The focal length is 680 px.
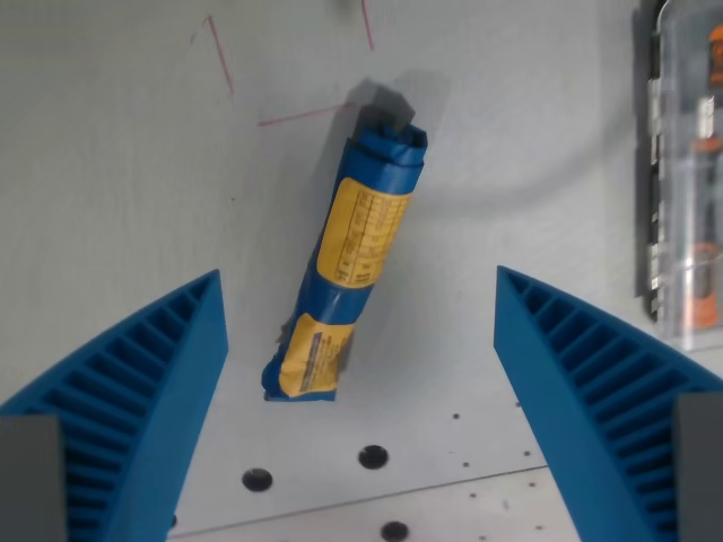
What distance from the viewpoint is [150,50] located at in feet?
0.975

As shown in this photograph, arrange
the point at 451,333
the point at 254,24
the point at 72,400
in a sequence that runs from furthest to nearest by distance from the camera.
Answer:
the point at 451,333 > the point at 254,24 > the point at 72,400

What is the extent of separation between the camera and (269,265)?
345 mm

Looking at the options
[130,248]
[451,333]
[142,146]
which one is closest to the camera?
[142,146]

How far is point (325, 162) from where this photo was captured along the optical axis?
0.322 m

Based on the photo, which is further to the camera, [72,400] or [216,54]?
[216,54]

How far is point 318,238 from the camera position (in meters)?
0.339

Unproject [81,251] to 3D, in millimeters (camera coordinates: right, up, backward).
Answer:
(-139, 13, -338)

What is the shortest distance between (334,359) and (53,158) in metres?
0.161

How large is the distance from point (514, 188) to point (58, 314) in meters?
0.239

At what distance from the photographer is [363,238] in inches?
11.85

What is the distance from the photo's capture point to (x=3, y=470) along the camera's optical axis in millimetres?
90

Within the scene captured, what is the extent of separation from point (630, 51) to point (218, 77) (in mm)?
182

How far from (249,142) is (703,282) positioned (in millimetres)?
230

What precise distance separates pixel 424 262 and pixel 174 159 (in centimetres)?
13.1

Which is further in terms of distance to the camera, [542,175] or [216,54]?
[542,175]

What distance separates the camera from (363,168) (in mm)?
292

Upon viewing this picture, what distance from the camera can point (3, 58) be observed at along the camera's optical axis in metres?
0.297

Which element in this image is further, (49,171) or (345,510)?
(345,510)

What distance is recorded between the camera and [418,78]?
0.306 metres

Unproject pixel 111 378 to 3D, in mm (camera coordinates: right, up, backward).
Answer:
(-43, -17, -117)

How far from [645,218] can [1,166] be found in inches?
12.12

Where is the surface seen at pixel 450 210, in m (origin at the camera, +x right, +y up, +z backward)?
(0.042, 0.033, -0.335)
